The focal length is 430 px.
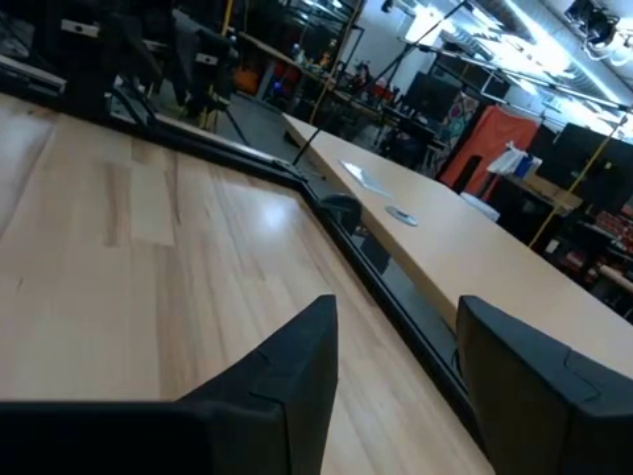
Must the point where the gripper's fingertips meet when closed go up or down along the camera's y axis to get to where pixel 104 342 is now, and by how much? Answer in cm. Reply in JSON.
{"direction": "down", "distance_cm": 5.4}

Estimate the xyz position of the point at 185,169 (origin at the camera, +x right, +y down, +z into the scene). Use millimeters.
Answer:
(-196, -102, 668)

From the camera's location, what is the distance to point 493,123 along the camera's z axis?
13.612 ft

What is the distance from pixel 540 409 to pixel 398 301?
19.32 inches

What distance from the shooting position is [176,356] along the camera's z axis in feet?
1.073

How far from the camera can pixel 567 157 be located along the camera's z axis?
8.708ft

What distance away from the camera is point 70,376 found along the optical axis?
0.909 feet

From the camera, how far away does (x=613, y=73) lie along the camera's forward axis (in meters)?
4.818

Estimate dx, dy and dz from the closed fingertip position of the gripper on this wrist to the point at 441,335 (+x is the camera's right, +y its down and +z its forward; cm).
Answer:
(13.6, 10.3, 41.6)

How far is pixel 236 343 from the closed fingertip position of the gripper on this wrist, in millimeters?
284

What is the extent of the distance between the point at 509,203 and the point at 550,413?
3.562 m

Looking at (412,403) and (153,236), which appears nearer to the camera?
(412,403)

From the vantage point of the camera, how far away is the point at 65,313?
319mm

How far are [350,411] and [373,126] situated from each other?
455.9 centimetres

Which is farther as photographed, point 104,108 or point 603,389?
point 104,108

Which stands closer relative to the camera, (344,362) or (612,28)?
(344,362)

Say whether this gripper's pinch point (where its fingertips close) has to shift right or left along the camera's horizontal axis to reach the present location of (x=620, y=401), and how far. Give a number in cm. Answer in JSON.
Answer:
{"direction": "right", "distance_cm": 2.1}

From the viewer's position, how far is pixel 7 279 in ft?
1.065

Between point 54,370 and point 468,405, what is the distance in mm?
347

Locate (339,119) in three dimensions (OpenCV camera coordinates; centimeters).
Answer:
(26.0, -128.0, 466.9)

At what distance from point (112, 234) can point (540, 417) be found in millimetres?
436

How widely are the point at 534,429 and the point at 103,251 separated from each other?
1.324ft

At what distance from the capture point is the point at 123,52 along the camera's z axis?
0.485m

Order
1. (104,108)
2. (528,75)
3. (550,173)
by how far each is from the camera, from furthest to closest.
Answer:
(528,75) > (550,173) > (104,108)

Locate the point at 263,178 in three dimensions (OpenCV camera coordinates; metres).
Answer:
(-0.095, -0.107, 0.800)

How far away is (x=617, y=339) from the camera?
78.3 centimetres

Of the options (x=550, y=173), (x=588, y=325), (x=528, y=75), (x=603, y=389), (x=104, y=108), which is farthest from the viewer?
(x=528, y=75)
